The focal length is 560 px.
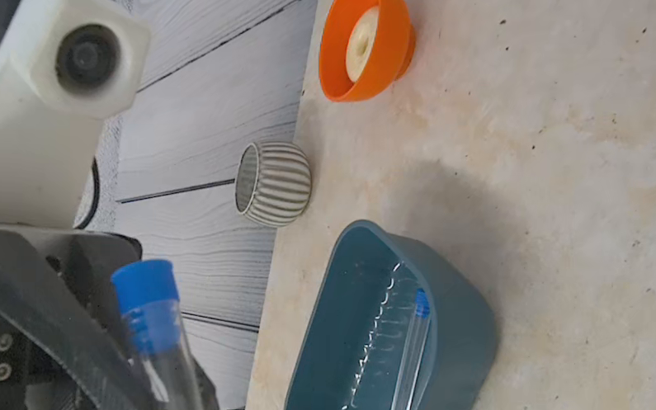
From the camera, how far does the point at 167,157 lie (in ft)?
2.258

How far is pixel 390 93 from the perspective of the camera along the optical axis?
55.1cm

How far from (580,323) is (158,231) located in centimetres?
51.8

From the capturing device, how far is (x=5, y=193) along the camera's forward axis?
0.167 metres

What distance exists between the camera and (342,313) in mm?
504

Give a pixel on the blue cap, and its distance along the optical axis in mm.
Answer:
(148, 294), 133 mm

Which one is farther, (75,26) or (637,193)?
(637,193)

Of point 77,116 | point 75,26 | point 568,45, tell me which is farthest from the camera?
point 568,45

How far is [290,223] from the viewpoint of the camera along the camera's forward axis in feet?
2.343

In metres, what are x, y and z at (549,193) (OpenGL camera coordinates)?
(0.141, 0.005, -0.375)

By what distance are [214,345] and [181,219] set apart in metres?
0.181

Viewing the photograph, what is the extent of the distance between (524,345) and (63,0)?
33.5 cm

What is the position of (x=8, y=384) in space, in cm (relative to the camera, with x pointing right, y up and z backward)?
(-8.9, -4.7, -14.3)

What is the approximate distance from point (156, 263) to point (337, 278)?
14.11 inches

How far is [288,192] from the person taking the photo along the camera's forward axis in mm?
647

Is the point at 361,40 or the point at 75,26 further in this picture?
the point at 361,40

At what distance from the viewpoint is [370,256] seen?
1.583ft

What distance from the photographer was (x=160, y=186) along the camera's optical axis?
693 millimetres
